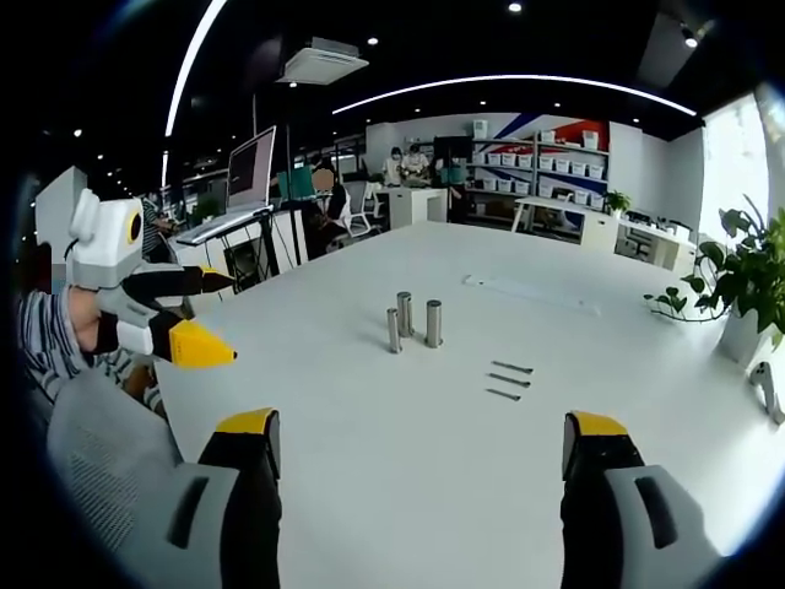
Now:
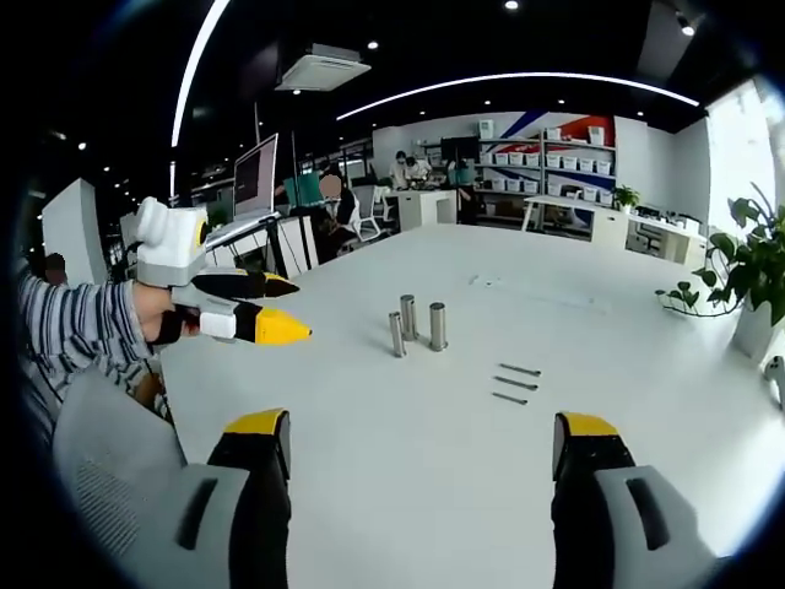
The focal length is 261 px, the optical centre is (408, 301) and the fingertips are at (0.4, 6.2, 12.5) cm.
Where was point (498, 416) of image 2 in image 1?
[493, 413]
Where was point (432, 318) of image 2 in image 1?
[428, 315]
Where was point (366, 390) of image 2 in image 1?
[362, 385]
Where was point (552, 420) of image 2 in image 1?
[562, 419]
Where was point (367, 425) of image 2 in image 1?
[364, 419]
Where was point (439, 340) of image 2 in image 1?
[435, 337]
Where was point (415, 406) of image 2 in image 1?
[412, 401]
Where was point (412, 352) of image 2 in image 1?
[408, 349]
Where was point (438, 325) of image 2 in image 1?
[434, 322]
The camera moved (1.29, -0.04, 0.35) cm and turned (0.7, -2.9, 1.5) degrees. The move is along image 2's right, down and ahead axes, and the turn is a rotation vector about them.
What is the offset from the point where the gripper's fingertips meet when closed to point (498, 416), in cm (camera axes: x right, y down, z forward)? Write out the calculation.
Match in image 1: (493, 413)
Lens distortion: large, but it mostly cancels out here
Without the rotation = (493, 413) rotated by (-0.7, 2.9, -1.5) degrees = (511, 416)
Disparity in x = 511 - 498 = 13 px
Pixels from centre = 511 - 408 = 103 px
Depth = (focal length * move right - pixels from centre * move ahead) / disparity = (261 * 1.29 - 103 * 0.35) / 13 = (336.69 - 36.05) / 13 = 300.64 / 13 = 23.1 cm
Right of the camera ~ 9.0 cm
Down from the camera ~ 11.5 cm
Offset = (right, down, depth) - fingertips = (9.0, 11.5, 23.1) - (0.4, 6.2, 12.5) = (8.6, 5.3, 10.6) cm
Would closing now pinch that exact spot? no
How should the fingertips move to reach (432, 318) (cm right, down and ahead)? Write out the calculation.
Match in image 1: (428, 315)
Lens distortion: small
Without the rotation = (428, 315) rotated by (-0.7, 2.9, -1.5) degrees = (442, 318)
Disparity in x = 442 - 432 = 10 px
Pixels from centre = 442 - 408 = 34 px
Depth = (focal length * move right - pixels from centre * move ahead) / disparity = (261 * 1.29 - 34 * 0.35) / 10 = (336.69 - 11.9) / 10 = 324.79 / 10 = 32.5 cm
Right of the camera = (x - centre x) * depth / focal length = (432 - 408) * 32.5 / 261 = 3.0 cm
Down from the camera = (y - centre y) * depth / focal length = (318 - 301) * 32.5 / 261 = 2.1 cm
Offset = (right, down, depth) - fingertips = (3.0, 2.1, 32.5) - (0.4, 6.2, 12.5) = (2.6, -4.1, 20.0) cm
Would closing now pinch that exact spot? no
